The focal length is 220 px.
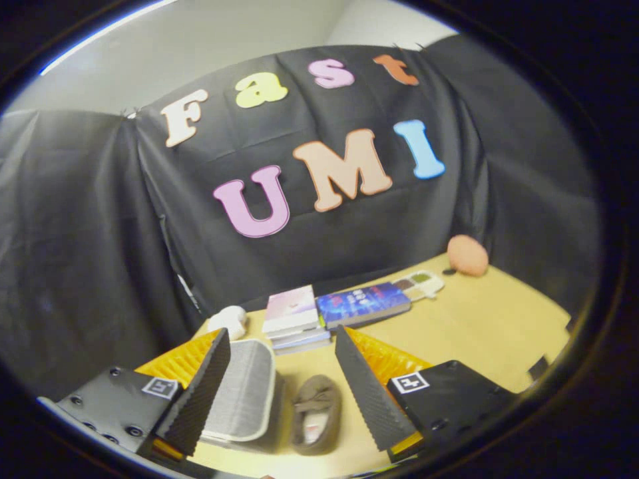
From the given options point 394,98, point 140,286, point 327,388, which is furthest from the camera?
point 394,98

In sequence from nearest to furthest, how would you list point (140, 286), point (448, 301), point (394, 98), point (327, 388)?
point (327, 388) → point (448, 301) → point (140, 286) → point (394, 98)

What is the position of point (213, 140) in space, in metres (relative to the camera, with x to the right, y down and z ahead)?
(-0.451, -0.525, 0.804)

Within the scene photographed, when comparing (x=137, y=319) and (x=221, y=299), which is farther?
(x=221, y=299)

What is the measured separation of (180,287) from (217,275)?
0.228m

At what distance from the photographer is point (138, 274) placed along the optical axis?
67.9 centimetres

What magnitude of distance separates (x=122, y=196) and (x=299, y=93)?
944 mm

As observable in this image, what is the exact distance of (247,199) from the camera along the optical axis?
2.897 feet

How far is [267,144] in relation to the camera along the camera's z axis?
32.61 inches

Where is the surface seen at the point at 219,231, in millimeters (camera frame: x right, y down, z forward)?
(-443, -46, 906)

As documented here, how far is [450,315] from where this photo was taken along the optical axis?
49.0 centimetres

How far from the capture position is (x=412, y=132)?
2.768 feet

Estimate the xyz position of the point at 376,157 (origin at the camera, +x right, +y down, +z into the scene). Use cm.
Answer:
(25.8, -40.6, 86.8)

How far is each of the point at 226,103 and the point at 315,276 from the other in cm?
103.0

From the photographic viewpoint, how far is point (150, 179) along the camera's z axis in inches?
31.13

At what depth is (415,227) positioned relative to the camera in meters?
0.954

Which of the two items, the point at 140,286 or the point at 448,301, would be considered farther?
the point at 140,286

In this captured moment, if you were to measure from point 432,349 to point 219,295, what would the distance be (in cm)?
96.1

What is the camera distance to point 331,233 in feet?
3.072

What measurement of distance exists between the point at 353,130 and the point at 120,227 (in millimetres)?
1088

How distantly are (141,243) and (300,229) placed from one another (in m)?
0.732

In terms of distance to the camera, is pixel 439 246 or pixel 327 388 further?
pixel 439 246

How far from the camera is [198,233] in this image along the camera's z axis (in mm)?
898
